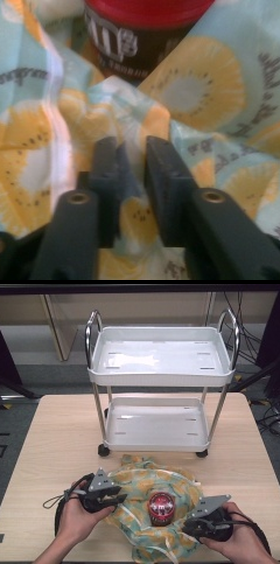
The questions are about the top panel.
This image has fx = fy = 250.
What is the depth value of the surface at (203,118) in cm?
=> 11.2
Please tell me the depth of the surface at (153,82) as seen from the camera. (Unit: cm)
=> 10.2
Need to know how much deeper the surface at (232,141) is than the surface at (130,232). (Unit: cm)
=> 2.4
